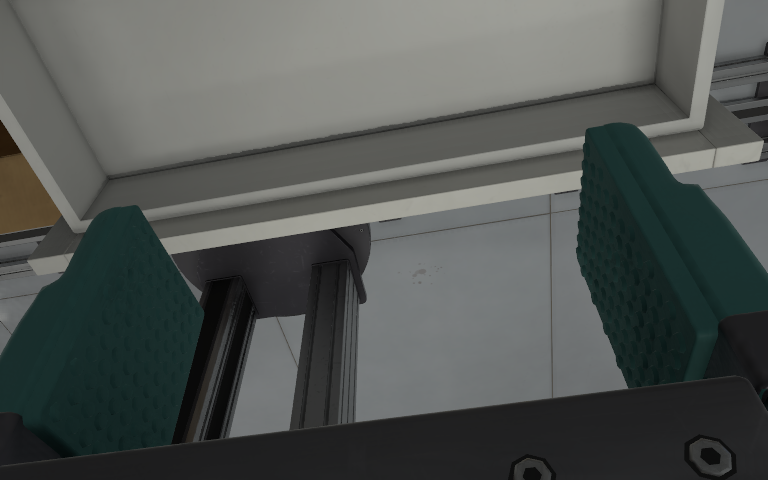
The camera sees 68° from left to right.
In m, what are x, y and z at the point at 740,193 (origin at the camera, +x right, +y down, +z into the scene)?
(0.902, -0.118, 1.438)

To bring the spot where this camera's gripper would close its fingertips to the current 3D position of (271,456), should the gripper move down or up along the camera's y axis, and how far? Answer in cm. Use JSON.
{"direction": "down", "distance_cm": 2.7}

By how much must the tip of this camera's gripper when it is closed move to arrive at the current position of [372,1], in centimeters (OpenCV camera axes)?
(-0.6, -18.8, 32.1)

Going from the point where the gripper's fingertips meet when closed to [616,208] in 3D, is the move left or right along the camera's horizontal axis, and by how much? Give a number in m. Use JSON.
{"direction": "right", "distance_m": 0.045}

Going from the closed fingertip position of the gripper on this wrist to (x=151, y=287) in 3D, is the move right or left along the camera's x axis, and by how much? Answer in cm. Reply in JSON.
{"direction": "left", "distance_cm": 4.7}

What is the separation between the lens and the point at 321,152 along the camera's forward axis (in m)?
0.512

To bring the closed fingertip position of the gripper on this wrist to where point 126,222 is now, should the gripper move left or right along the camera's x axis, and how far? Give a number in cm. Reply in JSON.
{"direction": "left", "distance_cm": 5.1}

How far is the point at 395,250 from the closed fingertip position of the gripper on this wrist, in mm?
1404

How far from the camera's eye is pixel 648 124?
44.6cm

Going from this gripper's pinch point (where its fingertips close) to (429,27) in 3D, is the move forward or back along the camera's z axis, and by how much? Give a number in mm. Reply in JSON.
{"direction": "forward", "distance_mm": 334}

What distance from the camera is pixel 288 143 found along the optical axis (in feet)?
1.731

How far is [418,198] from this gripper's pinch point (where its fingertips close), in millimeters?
320

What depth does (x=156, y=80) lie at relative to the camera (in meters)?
0.490

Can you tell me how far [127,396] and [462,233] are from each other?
4.656ft

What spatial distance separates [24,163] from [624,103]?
1090 millimetres

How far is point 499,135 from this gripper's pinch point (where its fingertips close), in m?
0.369

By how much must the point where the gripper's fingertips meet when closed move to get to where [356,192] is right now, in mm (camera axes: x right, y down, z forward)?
(-19, -37, 338)

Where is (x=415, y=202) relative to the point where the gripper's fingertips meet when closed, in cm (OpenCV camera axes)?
(2.8, -2.8, 32.0)

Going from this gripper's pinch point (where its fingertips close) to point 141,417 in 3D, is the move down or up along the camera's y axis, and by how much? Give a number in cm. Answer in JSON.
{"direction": "down", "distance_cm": 3.7}

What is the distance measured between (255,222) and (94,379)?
0.370 m
